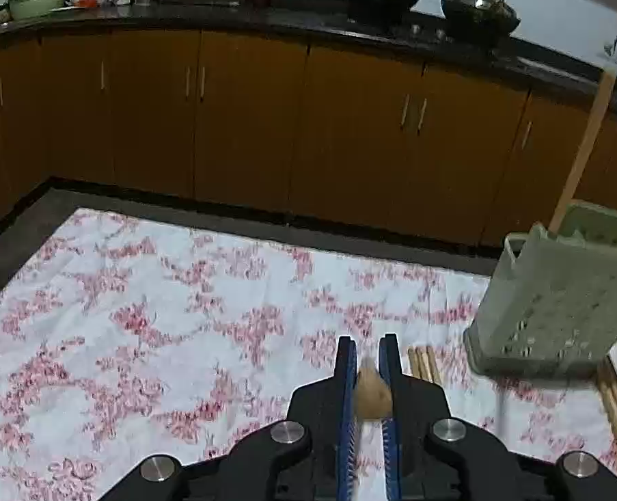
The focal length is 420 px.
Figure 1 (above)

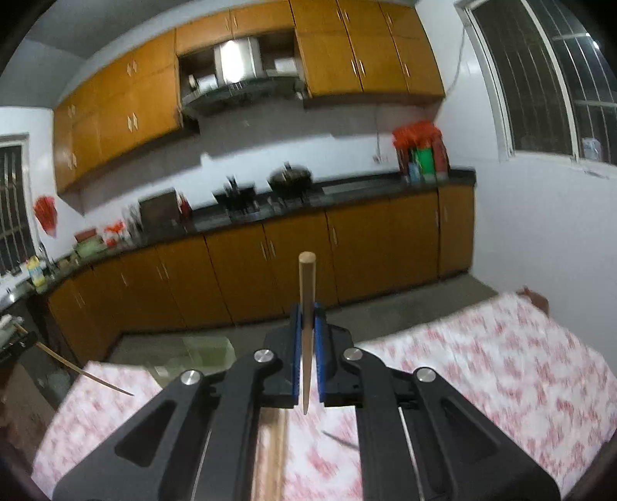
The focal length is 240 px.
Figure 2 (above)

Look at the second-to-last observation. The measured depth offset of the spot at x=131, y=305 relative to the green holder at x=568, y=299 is 7.9 cm.
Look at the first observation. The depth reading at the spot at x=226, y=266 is 40.4 cm.
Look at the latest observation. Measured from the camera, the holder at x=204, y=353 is 31.2 cm away.
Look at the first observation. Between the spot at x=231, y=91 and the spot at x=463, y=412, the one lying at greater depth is the spot at x=231, y=91.
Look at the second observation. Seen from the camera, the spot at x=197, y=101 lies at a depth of 121.7 cm.
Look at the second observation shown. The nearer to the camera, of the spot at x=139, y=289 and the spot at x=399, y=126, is the spot at x=139, y=289.
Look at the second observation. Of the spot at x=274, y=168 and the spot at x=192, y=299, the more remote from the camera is the spot at x=274, y=168.
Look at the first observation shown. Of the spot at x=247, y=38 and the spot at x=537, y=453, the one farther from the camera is the spot at x=247, y=38.
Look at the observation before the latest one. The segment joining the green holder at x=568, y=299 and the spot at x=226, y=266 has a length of 30.3 cm.
